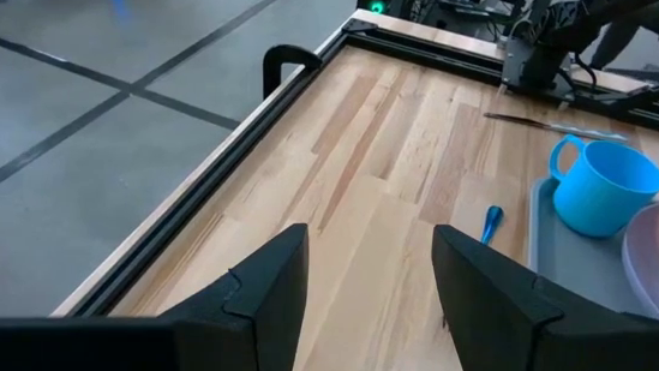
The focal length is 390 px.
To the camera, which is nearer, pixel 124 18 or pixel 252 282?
pixel 252 282

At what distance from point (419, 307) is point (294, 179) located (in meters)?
0.218

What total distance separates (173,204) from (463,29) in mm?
2477

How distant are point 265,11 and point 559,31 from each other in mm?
2697

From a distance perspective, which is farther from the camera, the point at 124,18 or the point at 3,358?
the point at 124,18

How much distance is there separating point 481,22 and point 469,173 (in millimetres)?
2414

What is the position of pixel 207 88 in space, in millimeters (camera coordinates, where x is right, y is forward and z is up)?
(-660, 2107, 526)

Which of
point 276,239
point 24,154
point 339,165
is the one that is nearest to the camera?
point 276,239

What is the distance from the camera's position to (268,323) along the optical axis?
68 mm

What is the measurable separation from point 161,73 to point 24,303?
137.5cm

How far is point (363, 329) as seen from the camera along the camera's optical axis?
0.369m

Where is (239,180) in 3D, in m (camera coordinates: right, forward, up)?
(-0.112, 0.490, 0.006)

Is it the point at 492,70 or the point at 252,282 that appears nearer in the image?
the point at 252,282

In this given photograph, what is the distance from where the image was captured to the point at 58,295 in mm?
1230

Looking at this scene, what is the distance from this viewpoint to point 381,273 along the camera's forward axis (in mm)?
414

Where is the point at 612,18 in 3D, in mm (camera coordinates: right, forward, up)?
(388, 510, 229)

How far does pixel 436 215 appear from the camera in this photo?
18.75 inches

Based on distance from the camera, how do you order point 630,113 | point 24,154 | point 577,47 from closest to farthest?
point 577,47, point 630,113, point 24,154

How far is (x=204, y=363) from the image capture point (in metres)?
0.044

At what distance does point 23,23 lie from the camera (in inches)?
96.11

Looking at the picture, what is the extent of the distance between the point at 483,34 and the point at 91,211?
7.966ft

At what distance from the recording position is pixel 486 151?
0.573 meters

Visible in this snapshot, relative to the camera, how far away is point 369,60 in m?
0.734
